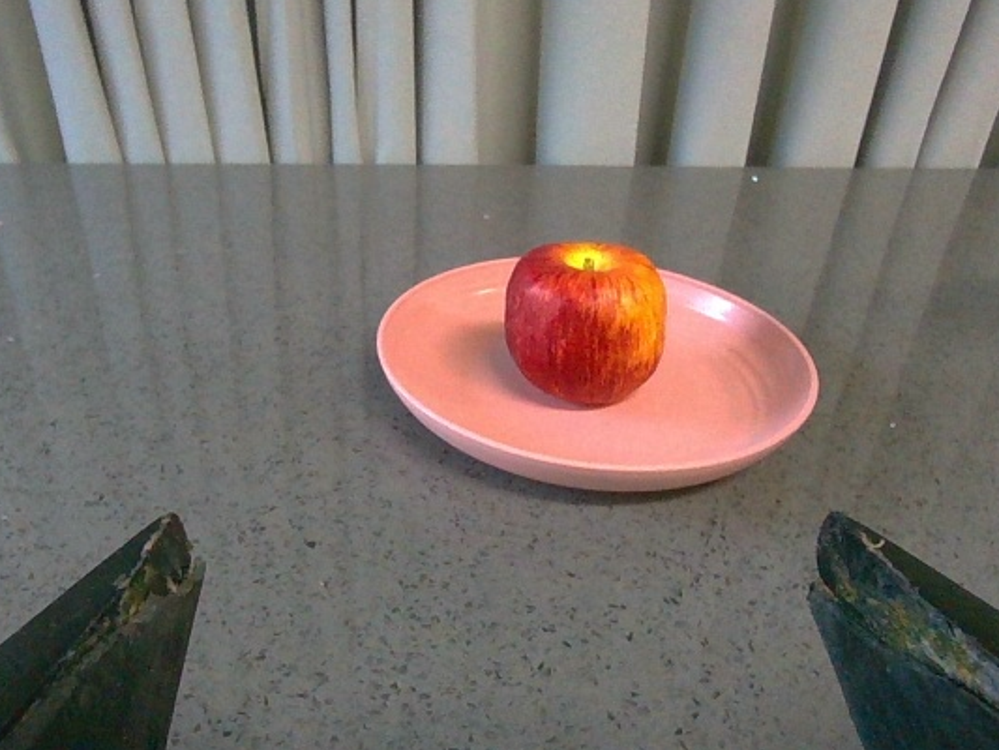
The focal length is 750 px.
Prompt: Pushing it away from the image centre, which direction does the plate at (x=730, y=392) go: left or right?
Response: Right.

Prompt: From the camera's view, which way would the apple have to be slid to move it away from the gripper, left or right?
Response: Right.

